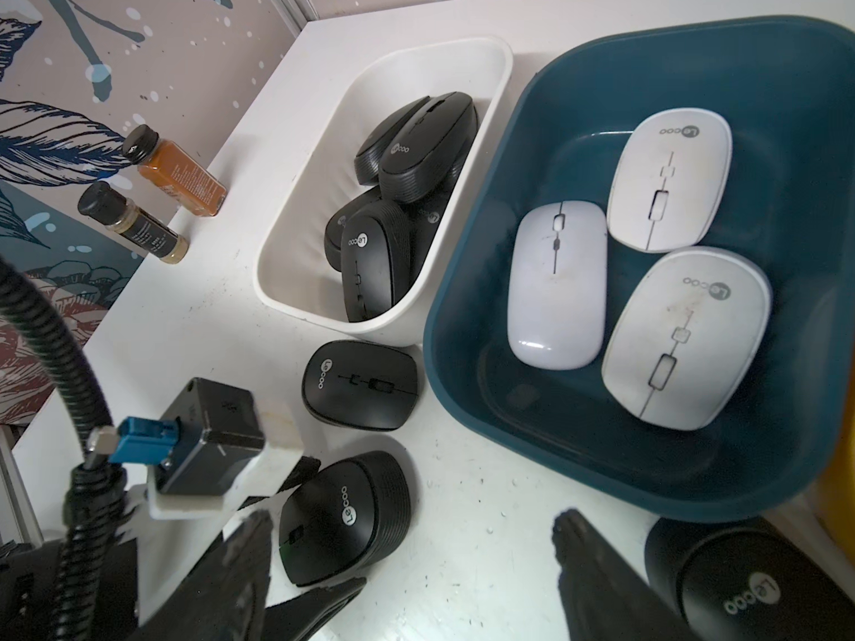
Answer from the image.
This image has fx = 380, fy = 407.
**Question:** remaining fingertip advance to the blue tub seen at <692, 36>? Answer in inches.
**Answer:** About 7.7 in

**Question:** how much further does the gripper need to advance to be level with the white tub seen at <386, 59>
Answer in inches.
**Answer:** About 13.6 in

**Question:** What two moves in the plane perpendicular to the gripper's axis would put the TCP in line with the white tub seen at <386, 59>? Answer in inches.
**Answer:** 1.1 in to the left; 5.1 in up

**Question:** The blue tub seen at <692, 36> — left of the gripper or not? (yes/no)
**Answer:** No

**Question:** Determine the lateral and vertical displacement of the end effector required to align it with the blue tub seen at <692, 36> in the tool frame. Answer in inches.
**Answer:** 6.2 in to the right; 4.9 in up

